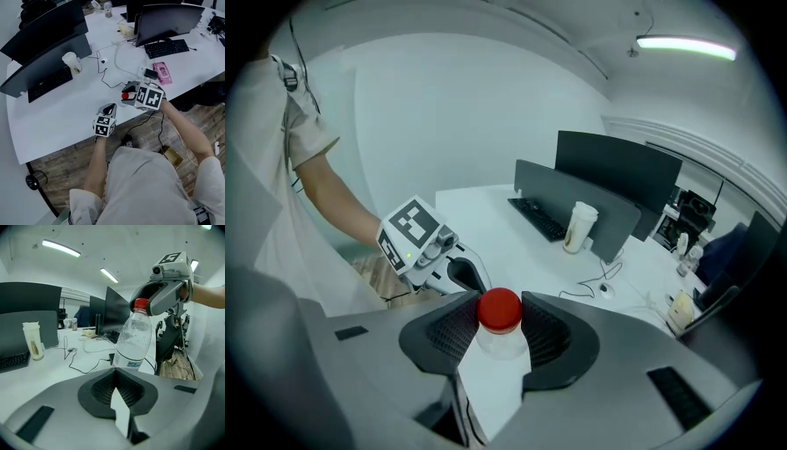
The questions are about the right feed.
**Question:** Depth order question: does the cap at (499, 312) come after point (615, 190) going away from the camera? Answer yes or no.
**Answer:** no

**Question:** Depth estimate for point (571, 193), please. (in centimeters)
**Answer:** 54.1 cm

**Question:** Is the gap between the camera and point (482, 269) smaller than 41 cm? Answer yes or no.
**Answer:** yes

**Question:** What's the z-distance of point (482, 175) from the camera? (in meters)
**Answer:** 1.625 m

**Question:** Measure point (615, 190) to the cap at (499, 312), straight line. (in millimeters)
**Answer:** 650 mm

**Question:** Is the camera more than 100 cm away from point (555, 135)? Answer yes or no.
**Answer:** yes

